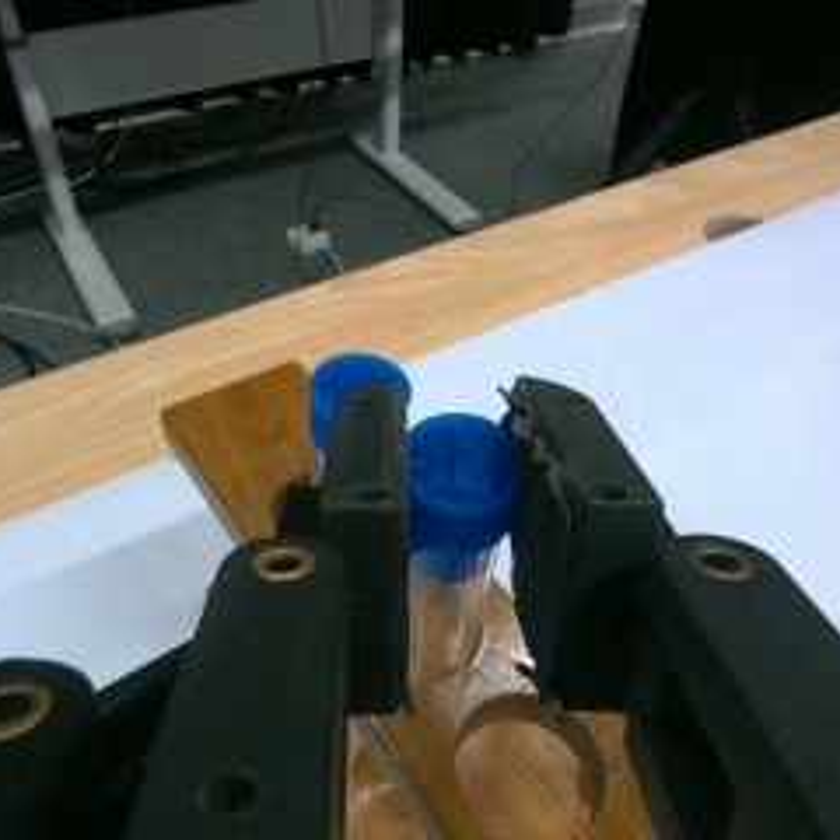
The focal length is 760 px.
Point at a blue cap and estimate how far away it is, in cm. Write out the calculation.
Position in the image: (463, 481)
Opposite edges: (463, 414), (463, 579)
Span in the image = 579 − 414 = 165 px
Real span ≈ 2.1 cm
Distance from the camera = focal length × real span / span in the image = 760 × 2.1 / 165 = 9.7 cm
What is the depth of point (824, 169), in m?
0.505
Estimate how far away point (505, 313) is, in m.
0.381
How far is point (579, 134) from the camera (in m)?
1.998
